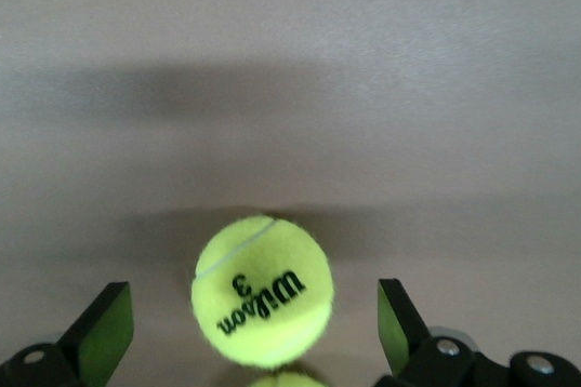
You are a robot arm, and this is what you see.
Input: How far does the tennis ball @ 262,289 lie from the point of view of this shot? Use centimeters.
Output: 18.6 cm
Input: Confirm or deny: the tennis ball @ 262,289 is wider than 4 cm.
Output: Yes
